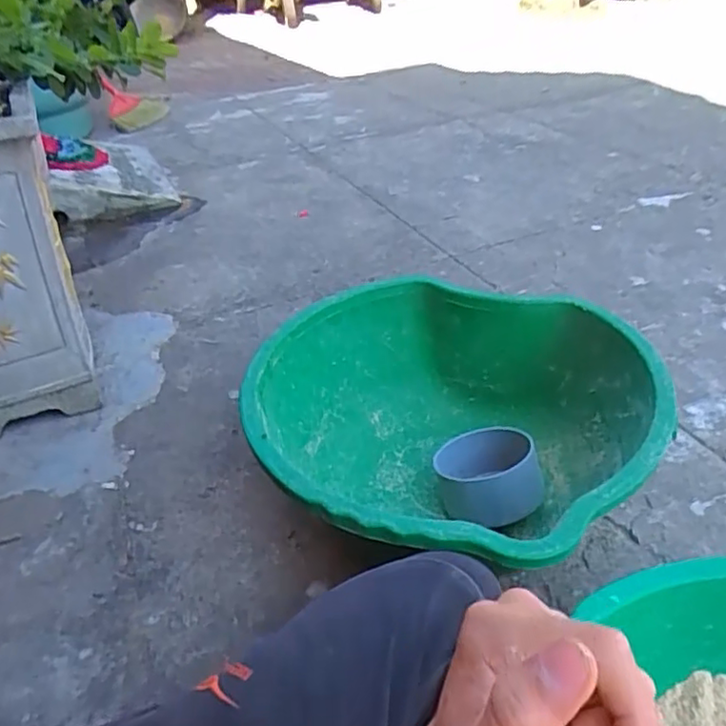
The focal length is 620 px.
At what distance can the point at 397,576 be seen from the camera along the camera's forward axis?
478 mm

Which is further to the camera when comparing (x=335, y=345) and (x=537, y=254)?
(x=537, y=254)

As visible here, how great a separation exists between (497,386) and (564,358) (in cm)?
10.5

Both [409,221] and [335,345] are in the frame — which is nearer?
[335,345]

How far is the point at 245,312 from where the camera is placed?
124.0cm

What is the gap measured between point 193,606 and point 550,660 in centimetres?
59.5

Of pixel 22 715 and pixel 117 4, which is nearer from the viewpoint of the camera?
pixel 22 715

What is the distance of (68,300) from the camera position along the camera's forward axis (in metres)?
0.937

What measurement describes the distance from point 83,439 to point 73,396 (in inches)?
2.78

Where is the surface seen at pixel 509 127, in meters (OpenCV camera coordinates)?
(0.510, -0.822, 2.172)

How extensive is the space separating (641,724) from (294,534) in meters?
0.603

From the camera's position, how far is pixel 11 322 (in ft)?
2.878

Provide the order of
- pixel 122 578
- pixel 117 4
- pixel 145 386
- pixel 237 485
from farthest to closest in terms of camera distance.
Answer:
pixel 117 4, pixel 145 386, pixel 237 485, pixel 122 578

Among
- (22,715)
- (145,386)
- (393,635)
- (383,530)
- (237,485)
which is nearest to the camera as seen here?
(393,635)

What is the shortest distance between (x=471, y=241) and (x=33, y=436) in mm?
984

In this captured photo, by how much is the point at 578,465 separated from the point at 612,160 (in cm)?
128.9

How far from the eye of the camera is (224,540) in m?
0.780

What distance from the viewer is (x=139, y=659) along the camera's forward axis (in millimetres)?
658

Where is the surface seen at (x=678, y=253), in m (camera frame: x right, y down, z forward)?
(0.652, -0.225, 1.286)

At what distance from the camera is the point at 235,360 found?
3.651 feet

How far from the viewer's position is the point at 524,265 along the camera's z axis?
131.7 cm

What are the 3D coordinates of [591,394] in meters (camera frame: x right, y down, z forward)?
(0.294, 0.041, 0.802)

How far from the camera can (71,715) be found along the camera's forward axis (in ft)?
2.019
